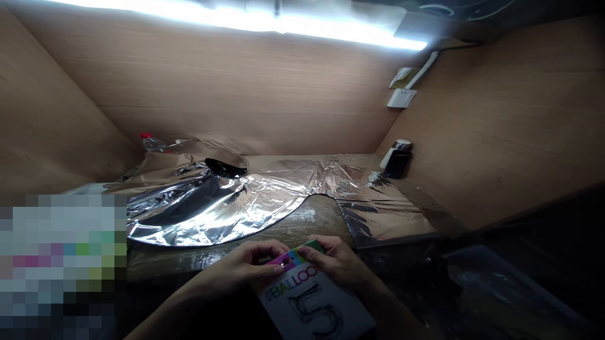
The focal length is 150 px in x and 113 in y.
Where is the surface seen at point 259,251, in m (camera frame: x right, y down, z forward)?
(-0.082, 0.193, 0.261)

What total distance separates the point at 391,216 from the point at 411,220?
0.062 m

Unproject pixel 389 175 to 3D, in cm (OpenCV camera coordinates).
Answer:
(37.8, 4.1, 67.3)

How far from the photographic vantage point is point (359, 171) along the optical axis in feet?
2.350

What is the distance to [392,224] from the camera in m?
0.466

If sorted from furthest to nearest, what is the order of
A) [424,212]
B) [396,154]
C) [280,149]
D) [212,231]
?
[280,149] > [396,154] > [424,212] > [212,231]

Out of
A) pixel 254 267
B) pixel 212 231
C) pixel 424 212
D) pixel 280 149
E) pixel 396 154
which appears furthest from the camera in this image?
pixel 280 149

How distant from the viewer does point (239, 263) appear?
232 millimetres

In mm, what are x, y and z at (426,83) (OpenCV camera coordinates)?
(462, -435, 568)

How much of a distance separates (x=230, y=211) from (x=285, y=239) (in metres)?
0.202

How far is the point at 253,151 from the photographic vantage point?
2.479 ft

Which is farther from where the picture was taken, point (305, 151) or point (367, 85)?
point (305, 151)

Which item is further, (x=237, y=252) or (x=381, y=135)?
(x=381, y=135)

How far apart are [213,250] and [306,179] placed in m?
0.398

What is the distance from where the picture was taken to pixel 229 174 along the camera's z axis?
58.4cm

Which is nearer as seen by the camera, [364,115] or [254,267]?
[254,267]

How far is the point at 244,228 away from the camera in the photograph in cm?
41.4

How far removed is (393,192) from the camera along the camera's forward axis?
0.600 m

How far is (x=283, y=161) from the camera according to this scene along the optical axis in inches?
28.78

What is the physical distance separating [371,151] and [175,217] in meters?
0.960

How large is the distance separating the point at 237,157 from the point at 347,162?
21.56 inches

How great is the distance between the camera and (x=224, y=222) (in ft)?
1.390

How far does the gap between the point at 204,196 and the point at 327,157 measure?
0.586 m
